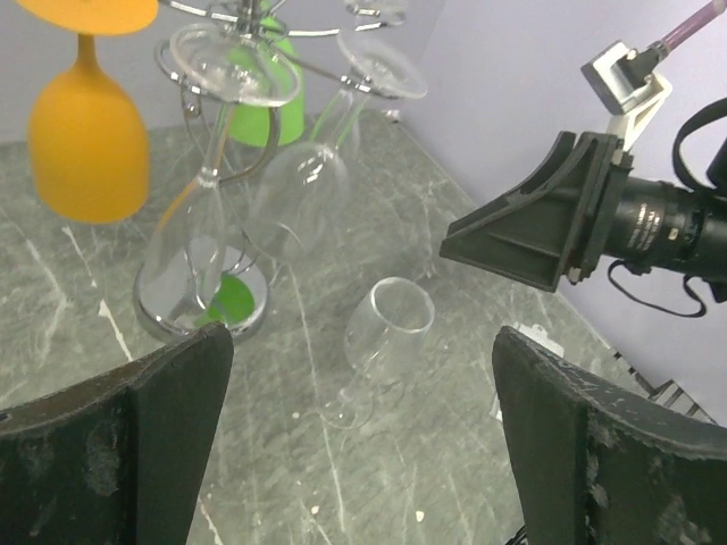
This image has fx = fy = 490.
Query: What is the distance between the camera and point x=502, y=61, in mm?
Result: Maybe 807 mm.
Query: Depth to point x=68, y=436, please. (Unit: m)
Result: Approximately 0.07 m.
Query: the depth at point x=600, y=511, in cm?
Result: Around 8 cm.
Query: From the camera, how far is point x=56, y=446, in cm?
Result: 7 cm or so.
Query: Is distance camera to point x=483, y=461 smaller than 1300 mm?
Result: yes
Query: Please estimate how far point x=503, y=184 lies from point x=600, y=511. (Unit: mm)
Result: About 844 mm, straight-line.
